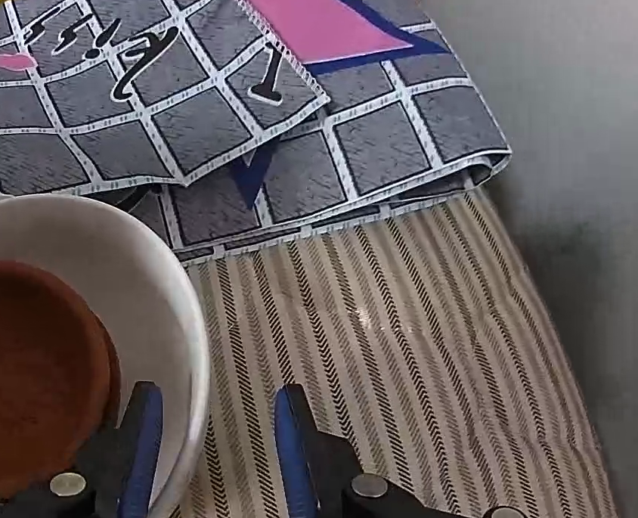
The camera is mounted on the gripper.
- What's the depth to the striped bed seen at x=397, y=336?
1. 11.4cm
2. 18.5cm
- 2. 18.5cm
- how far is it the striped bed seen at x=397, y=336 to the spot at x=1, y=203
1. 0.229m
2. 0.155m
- 2. 0.155m
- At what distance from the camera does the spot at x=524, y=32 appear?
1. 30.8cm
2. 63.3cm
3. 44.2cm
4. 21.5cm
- 1. 30.8cm
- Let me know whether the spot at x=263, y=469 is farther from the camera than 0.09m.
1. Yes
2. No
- 1. Yes
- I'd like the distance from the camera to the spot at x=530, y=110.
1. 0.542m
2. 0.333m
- 2. 0.333m
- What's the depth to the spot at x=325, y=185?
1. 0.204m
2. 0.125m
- 1. 0.204m
